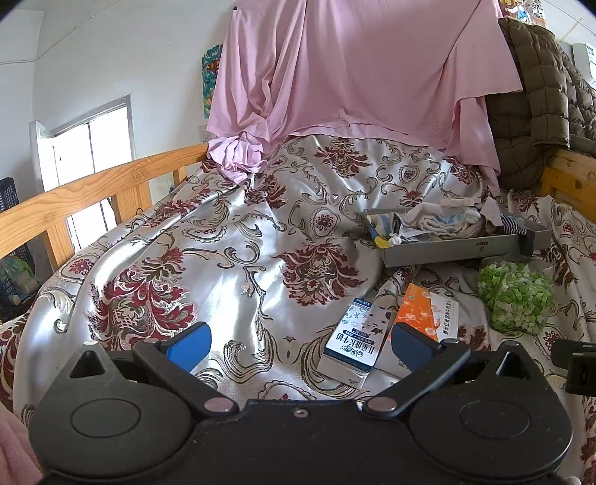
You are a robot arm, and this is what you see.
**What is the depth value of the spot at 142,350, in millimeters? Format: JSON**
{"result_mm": 82}

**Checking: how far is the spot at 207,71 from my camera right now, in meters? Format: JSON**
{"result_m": 1.059}

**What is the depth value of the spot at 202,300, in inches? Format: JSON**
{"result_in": 11.3}

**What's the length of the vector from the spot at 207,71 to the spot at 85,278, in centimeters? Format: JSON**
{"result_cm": 121.7}

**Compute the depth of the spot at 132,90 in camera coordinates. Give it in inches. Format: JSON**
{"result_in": 44.7}

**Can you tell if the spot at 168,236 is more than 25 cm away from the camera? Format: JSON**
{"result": true}

